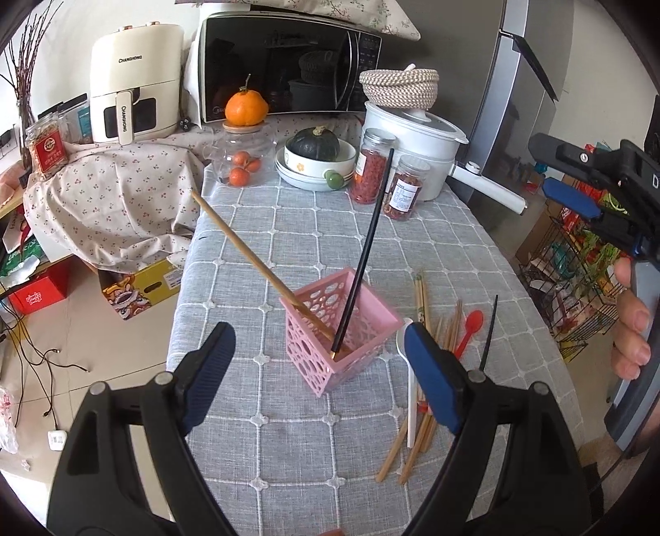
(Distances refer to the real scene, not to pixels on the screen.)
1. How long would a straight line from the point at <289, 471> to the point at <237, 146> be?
51.0 centimetres
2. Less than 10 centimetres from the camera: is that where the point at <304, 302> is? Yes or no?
no
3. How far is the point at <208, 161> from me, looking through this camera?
52.2 centimetres
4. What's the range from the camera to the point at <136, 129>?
39.5 centimetres
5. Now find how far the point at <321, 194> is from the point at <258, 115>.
20.2 centimetres
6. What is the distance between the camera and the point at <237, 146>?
43.9 centimetres
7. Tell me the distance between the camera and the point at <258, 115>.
40.2 centimetres
